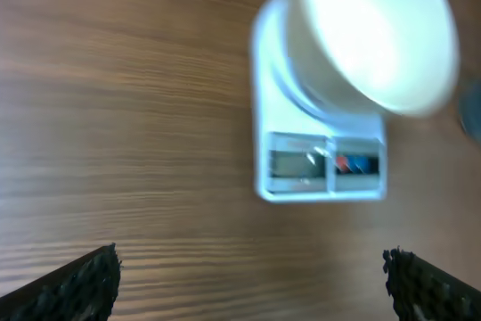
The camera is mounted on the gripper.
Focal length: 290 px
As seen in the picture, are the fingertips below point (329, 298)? No.
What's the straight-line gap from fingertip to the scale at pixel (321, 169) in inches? 7.8 inches.
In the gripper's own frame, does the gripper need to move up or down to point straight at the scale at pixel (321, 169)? Down.
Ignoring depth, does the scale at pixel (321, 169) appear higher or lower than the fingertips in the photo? Higher.
